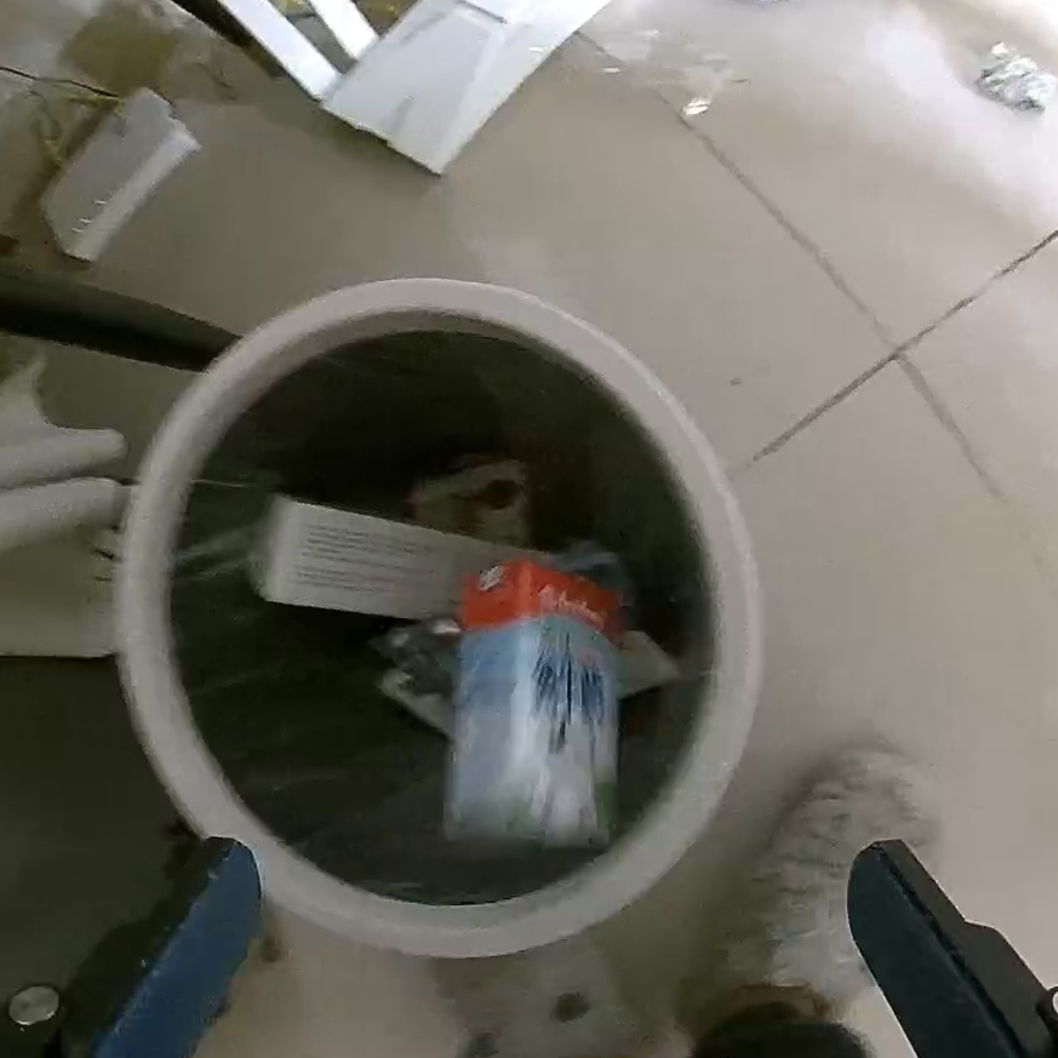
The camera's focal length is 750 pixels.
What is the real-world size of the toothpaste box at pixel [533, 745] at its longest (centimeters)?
It measures roughly 9.7 centimeters.
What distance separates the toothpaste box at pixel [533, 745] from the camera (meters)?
Close to 0.252 meters.
